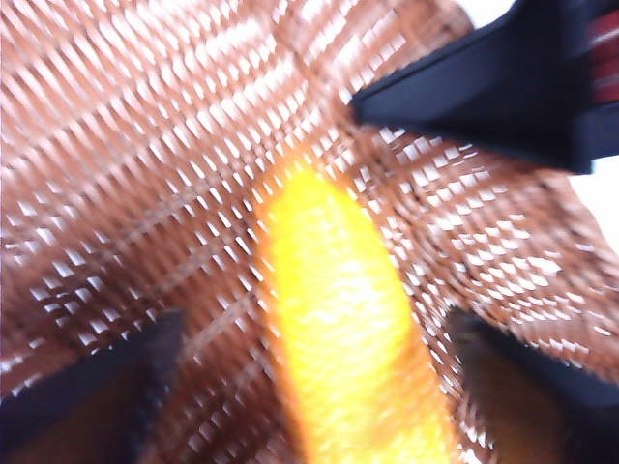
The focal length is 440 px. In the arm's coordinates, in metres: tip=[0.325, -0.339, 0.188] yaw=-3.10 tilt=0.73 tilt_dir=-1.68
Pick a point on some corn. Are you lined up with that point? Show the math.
Corn: pixel (348, 330)
Spot straight below the gripper: (316, 321)
Error right in the image ≈ 0.003 m
Error up in the image ≈ -0.007 m
Image right, in the arm's axes = (cos(yaw), sin(yaw)) = (cos(-3.10), sin(-3.10)) = (-0.999, -0.042)
Image up, in the arm's axes = (-sin(yaw), cos(yaw)) = (0.042, -0.999)
Move = error right * image right + error up * image up = 0.003 * (-0.999, -0.042) + (-0.007) * (0.042, -0.999) = (-0.003, 0.007) m
Target = tip + move = (0.325, -0.339) + (-0.003, 0.007) = (0.322, -0.332) m
Length of the move = sqrt((-0.003)^2 + 0.007^2) = 0.008 m
Lined up (within 0.02 m)? 0.008 < 0.02, so yes
